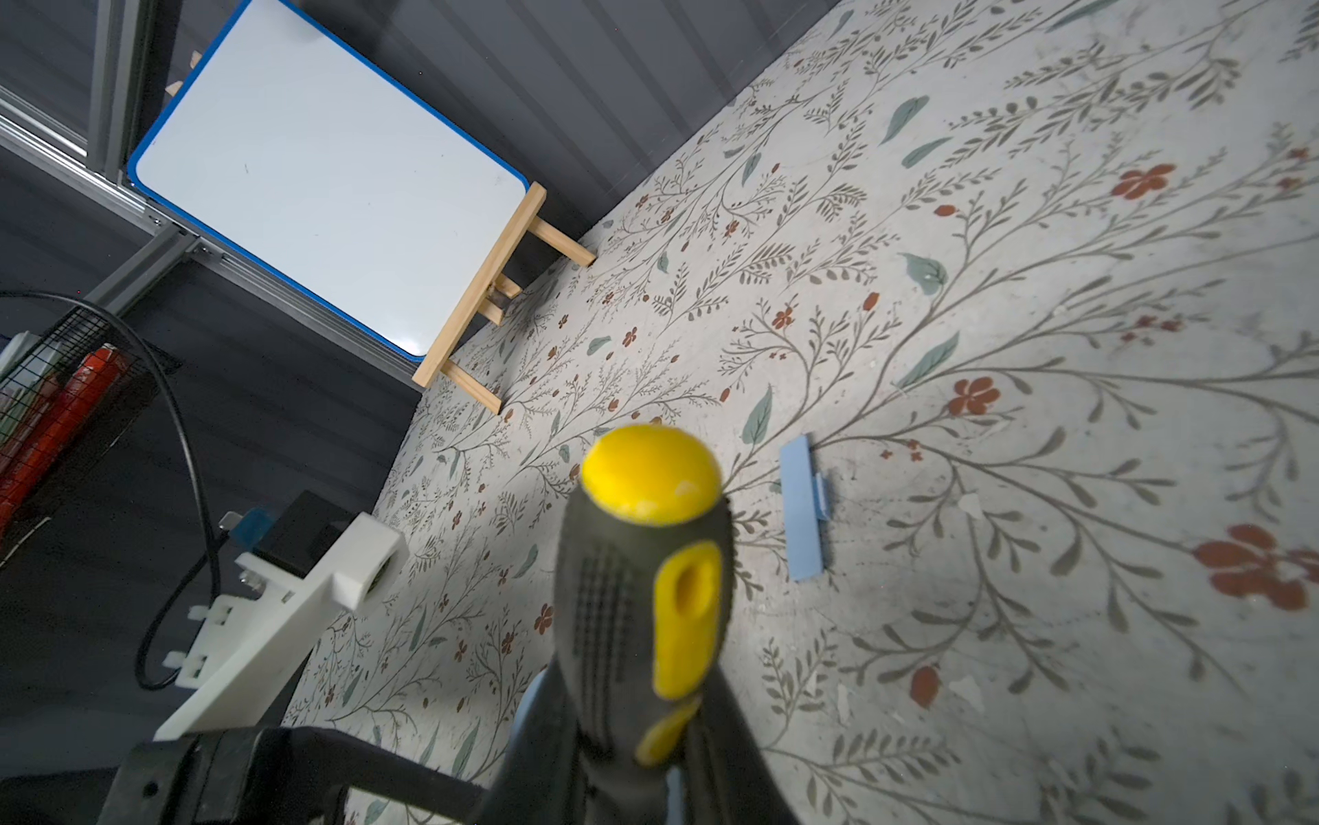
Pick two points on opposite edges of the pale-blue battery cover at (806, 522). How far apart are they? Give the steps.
Real span ≈ 6.1 cm
Endpoints: (800, 435), (811, 577)
Span in pixels = √((811 - 800)² + (577 - 435)²) = 142 px
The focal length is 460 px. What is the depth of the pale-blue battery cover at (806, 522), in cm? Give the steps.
Distance = focal length · real span / span in pixels = 460 · 6.1 / 142 = 19.8 cm
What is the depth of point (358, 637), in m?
0.511
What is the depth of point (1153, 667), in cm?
11.6
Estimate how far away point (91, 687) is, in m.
0.461
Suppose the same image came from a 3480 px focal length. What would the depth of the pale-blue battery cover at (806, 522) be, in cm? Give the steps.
Distance = focal length · real span / span in pixels = 3480 · 6.1 / 142 = 149.5 cm
